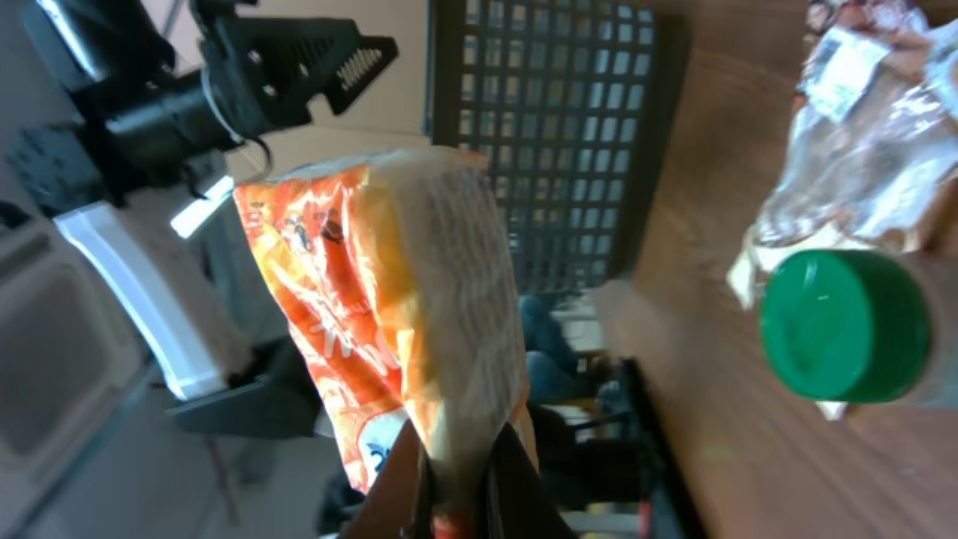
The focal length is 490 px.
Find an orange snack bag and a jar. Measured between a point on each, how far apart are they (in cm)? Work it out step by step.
Orange snack bag: pixel (377, 234), depth ≈ 6.9 cm
Jar: pixel (859, 307), depth ≈ 18.4 cm
Difference across the image ≈ 16.3 cm
Depth difference = 18.4 - 6.9 = 11.5 cm
Total distance = √(difference across the image² + depth difference²) = √(16.3² + 11.5²) = 19.9 cm
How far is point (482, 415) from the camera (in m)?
0.078
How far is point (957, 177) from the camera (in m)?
0.214
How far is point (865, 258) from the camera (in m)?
0.200
